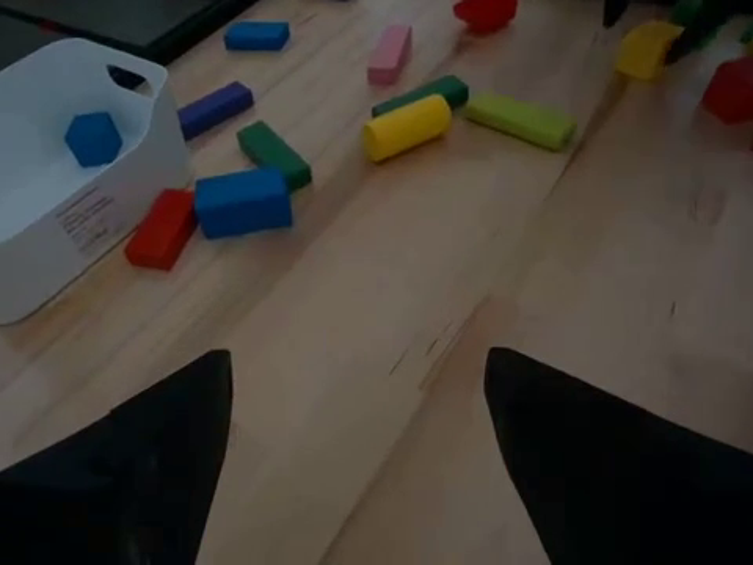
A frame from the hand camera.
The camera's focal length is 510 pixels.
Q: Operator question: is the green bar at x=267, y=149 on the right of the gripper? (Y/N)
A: N
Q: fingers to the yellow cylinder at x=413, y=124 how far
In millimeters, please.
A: 293 millimeters
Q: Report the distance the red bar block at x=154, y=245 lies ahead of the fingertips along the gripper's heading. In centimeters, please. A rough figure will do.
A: 23 centimeters
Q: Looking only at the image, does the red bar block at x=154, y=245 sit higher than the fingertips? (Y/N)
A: Y
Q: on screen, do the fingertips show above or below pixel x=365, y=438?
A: above
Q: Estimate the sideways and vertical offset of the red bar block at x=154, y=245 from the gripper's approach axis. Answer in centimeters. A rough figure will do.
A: left 12 centimeters, down 3 centimeters
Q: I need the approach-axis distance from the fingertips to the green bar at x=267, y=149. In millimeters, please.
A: 297 millimeters
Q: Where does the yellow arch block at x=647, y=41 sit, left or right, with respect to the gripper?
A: right
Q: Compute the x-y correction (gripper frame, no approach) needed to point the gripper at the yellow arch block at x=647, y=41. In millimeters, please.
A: right 239 millimeters, up 100 millimeters
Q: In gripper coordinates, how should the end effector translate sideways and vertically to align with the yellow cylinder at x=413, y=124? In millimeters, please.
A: right 58 millimeters, up 41 millimeters
